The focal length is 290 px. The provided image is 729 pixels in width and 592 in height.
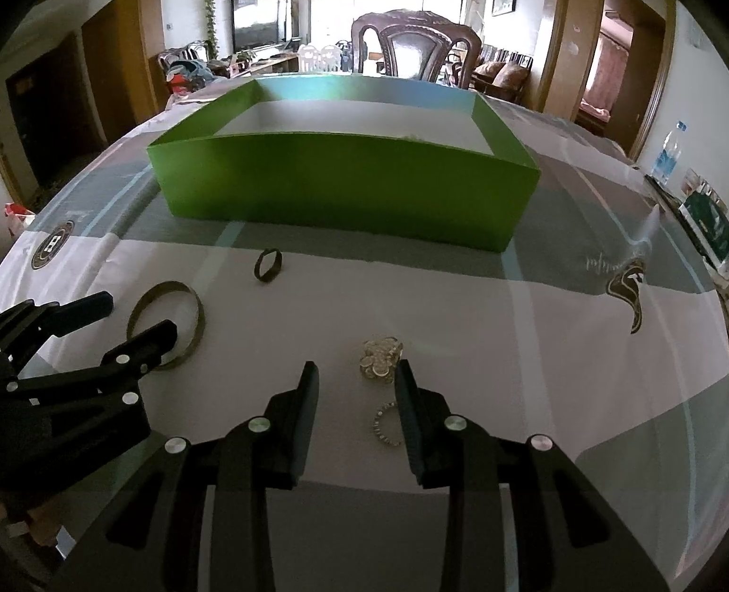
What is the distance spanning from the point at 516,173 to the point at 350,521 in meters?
0.202

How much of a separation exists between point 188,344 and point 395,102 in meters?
0.327

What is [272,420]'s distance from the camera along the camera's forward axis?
0.079 m

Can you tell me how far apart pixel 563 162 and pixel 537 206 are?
0.210 m

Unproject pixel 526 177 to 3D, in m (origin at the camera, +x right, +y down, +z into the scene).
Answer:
(0.099, -0.072, 0.147)

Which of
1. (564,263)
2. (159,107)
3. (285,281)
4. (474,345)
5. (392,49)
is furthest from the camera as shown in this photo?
(159,107)

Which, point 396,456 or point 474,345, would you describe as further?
point 474,345

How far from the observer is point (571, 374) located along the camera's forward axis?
0.143m

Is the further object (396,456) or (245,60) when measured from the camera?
(245,60)

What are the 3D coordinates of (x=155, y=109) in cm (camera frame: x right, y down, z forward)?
(-218.6, -197.2, 199.0)

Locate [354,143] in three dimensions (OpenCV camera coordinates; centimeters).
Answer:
(-0.5, -8.6, 14.9)

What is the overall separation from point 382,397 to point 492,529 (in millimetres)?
97

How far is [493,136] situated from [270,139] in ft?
0.654

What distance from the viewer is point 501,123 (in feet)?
0.655

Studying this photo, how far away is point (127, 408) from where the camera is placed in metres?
0.072

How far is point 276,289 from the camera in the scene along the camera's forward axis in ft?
0.563

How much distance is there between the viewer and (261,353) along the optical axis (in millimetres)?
145

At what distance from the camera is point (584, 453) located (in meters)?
0.112

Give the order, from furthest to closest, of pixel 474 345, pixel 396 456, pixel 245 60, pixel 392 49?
pixel 245 60, pixel 392 49, pixel 474 345, pixel 396 456

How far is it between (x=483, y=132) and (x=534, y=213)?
3.91 inches

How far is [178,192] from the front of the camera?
0.608 feet

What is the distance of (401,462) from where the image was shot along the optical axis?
0.116 metres

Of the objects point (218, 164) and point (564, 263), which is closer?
point (218, 164)
